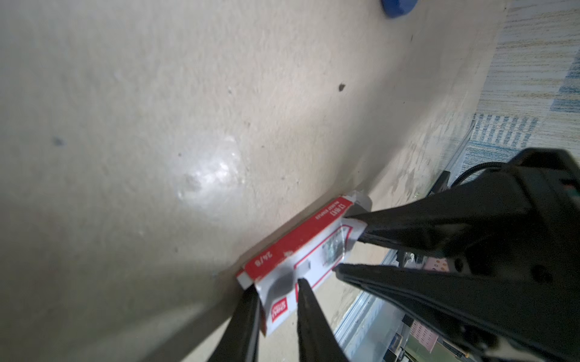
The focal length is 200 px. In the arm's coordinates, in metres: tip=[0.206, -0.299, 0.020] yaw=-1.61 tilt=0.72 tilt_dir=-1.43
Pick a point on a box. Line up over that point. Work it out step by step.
Box: at (298, 238)
Spot straight below the gripper: (276, 292)
Gap right in the image ≈ 0.016 m
Gap up in the image ≈ 0.018 m
Image right, in the arm's axes = (cos(yaw), sin(yaw)) = (cos(-1.61), sin(-1.61)) = (-0.039, -0.999)
Image up, in the arm's axes = (-sin(yaw), cos(yaw)) = (0.999, -0.039)
Move = gap right * image right + gap up * image up = 0.016 * (-0.039, -0.999) + 0.018 * (0.999, -0.039) = (0.017, -0.017) m
Target = tip + move = (0.206, -0.299) + (0.017, -0.017) = (0.223, -0.316) m
Distance to move = sqrt(0.017^2 + (-0.017)^2) = 0.024 m
Already lined up (within 0.02 m)? 0.024 >= 0.02, so no
